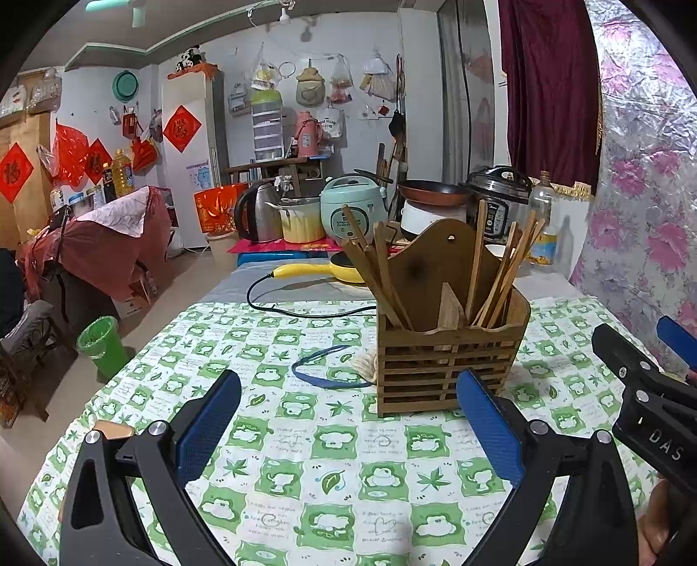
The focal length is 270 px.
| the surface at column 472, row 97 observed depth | 159.6 centimetres. |
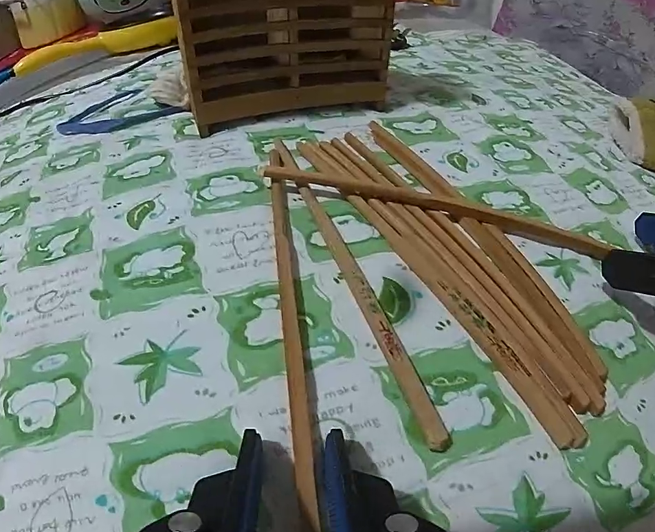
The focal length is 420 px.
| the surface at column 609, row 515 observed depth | 9.9 centimetres. |
